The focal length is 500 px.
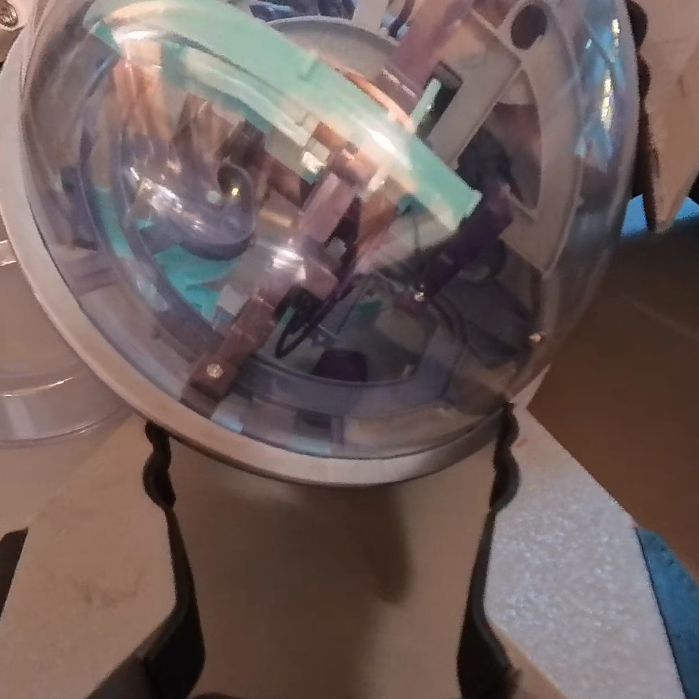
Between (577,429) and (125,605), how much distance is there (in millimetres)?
212

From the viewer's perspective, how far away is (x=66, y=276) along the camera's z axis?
98 millimetres

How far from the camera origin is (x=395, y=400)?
10.4cm

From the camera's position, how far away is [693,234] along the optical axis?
1.090 feet

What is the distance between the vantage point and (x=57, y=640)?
0.06 metres

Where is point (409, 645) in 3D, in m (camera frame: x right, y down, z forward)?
(0.021, 0.104, 0.158)

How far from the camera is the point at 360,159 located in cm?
8.9

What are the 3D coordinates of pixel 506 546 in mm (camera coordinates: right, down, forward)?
(26, 33, 79)

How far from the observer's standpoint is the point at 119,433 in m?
0.11

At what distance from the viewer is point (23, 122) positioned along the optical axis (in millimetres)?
112

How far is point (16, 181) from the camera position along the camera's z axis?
0.344 ft

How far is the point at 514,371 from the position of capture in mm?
116

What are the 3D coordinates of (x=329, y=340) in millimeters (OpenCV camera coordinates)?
(-4, -1, 97)
